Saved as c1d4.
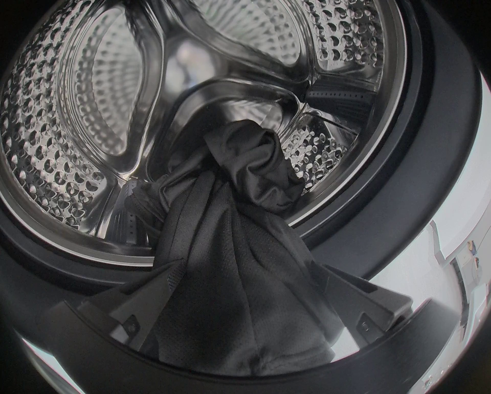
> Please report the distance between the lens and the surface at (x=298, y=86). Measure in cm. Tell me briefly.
22.9cm, roughly.
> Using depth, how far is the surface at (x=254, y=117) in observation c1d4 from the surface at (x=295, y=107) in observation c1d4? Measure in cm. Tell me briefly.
They're about 11.0cm apart.
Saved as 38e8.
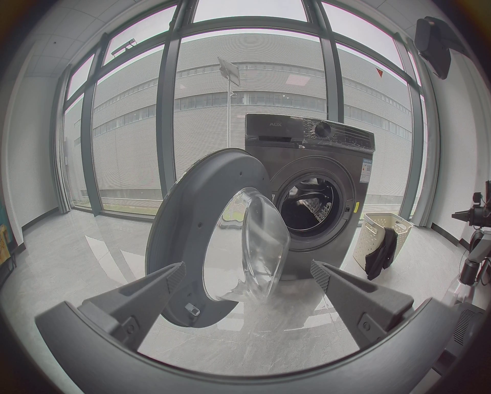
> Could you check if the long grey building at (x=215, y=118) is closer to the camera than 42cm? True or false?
false
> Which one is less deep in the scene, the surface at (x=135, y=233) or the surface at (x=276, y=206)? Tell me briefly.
The surface at (x=276, y=206) is closer.
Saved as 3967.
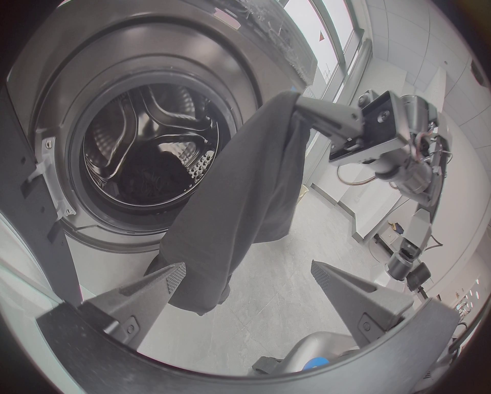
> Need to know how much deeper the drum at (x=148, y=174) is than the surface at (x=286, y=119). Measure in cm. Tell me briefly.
The drum at (x=148, y=174) is farther by 25.4cm.
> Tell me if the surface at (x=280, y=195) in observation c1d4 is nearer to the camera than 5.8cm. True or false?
false
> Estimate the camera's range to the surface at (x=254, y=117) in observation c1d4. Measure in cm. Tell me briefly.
Depth: 26.5cm.
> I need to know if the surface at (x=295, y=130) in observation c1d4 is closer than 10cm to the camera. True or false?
false
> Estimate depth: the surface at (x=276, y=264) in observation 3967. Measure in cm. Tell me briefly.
70.6cm or so.
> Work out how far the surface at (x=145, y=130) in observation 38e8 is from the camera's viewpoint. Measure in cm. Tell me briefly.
Depth: 103.0cm.
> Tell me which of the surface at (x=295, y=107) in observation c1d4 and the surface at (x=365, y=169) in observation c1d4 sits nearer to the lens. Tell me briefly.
The nearer one is the surface at (x=365, y=169) in observation c1d4.
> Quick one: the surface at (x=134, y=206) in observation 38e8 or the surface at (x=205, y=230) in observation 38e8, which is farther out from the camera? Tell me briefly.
The surface at (x=134, y=206) in observation 38e8 is further away.
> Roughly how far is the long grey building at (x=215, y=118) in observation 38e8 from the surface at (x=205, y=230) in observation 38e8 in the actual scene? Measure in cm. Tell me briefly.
Best guess: 110.6cm.
